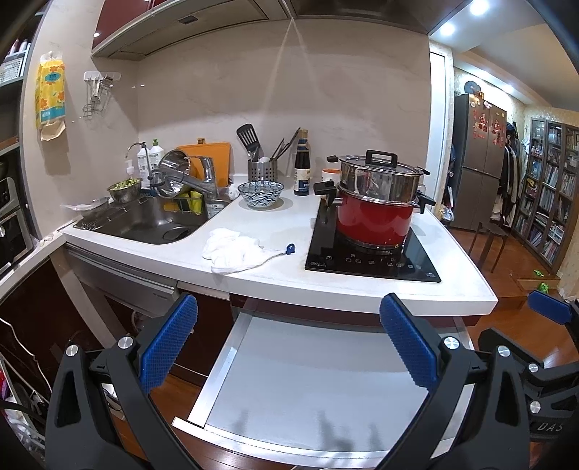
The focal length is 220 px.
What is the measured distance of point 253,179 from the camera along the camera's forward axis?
0.835m

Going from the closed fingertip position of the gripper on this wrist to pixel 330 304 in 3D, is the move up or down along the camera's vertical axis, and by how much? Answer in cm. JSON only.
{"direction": "down", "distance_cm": 8.8}

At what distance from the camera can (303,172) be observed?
2.661 ft

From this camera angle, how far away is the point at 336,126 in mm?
806

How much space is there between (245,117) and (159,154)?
18.93 inches

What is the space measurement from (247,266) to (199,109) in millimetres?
863

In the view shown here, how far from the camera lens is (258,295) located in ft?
1.350

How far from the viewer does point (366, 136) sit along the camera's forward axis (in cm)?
79.6

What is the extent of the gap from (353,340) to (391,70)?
957 millimetres

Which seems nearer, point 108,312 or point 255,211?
point 255,211

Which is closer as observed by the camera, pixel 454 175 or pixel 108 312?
pixel 108 312

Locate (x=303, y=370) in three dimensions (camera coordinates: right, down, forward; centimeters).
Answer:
(3.0, 24.6, 35.5)

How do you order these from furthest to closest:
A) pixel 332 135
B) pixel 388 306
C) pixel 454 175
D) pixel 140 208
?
pixel 454 175
pixel 140 208
pixel 332 135
pixel 388 306

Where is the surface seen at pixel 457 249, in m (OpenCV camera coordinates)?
(0.487, 0.036, 0.498)

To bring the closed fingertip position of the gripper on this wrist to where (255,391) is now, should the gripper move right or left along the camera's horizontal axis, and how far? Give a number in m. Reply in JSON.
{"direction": "left", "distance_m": 0.054}

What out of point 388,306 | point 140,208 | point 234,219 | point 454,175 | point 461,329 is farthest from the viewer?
point 454,175

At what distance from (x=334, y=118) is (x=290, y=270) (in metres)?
0.677

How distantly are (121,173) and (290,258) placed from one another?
1080 millimetres

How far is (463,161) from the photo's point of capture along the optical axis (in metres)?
1.869

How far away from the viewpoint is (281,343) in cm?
40.9

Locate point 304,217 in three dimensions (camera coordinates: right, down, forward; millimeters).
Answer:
(52, -58, 669)

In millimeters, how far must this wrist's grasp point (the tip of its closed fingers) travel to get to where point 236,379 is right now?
312

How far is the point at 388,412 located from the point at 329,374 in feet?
0.448

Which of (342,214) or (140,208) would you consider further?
(140,208)

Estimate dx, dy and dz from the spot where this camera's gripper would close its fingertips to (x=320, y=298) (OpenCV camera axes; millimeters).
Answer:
(60, 75, 254)

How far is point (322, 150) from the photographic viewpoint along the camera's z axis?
2.831ft

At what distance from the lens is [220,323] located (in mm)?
506
